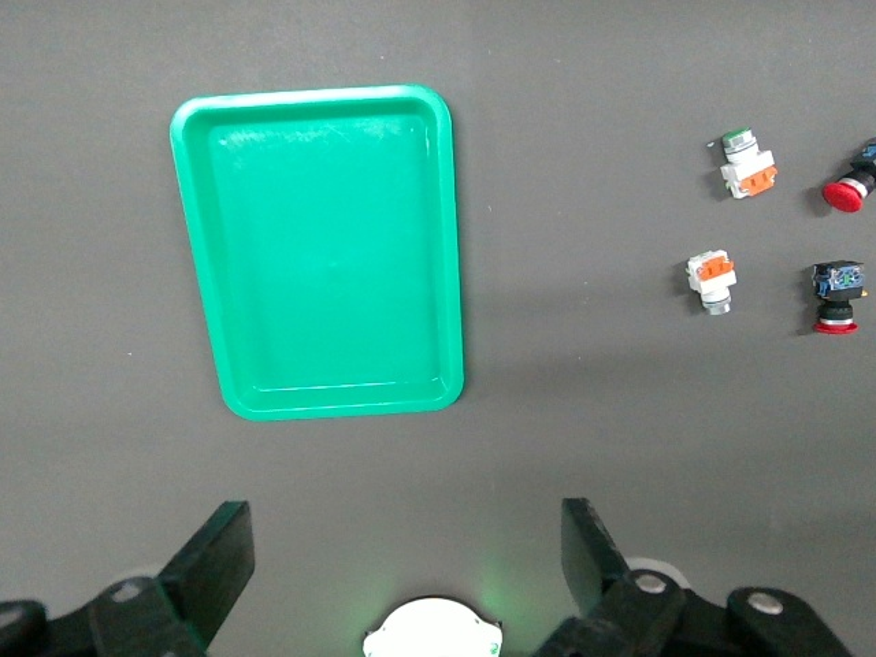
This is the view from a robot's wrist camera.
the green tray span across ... 10.2 in
